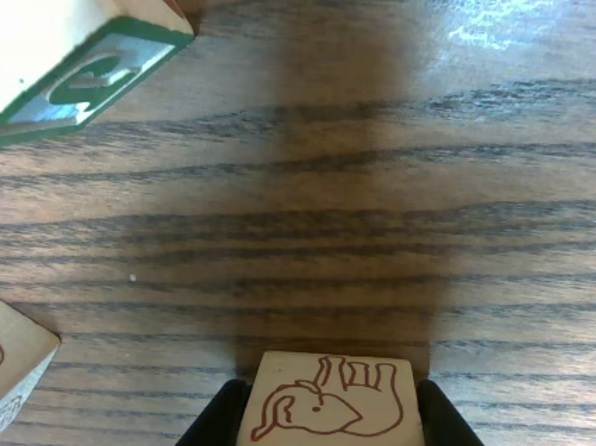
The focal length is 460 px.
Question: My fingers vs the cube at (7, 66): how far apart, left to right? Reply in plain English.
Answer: 1.4 in to the left to line up with the cube at (7, 66).

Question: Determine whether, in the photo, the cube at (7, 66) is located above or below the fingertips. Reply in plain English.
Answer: The cube at (7, 66) appears above the fingertips in the photo.

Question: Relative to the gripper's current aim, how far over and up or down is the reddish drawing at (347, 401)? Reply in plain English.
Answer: You'd go 0.2 in to the right and 0.5 in up.

